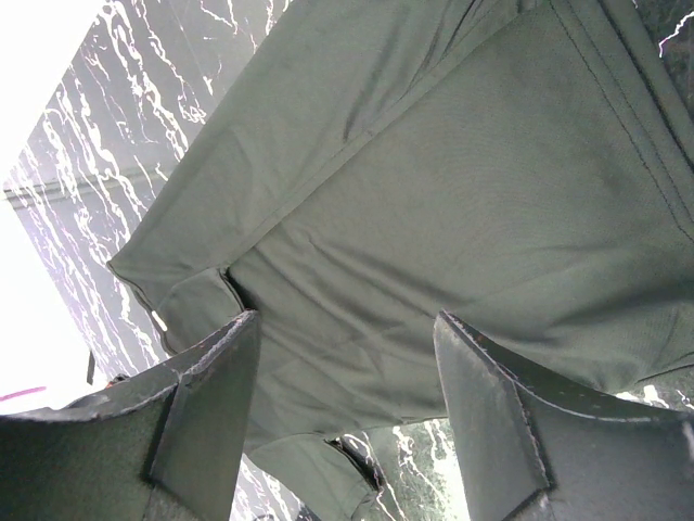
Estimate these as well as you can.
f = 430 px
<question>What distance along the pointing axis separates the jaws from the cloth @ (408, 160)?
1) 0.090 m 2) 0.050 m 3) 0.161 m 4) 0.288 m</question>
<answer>3</answer>
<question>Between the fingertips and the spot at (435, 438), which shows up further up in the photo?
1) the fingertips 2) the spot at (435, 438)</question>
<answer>1</answer>
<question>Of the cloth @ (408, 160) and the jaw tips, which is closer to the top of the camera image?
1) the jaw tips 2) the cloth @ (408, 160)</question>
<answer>2</answer>
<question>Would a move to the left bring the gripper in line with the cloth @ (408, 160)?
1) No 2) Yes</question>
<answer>1</answer>
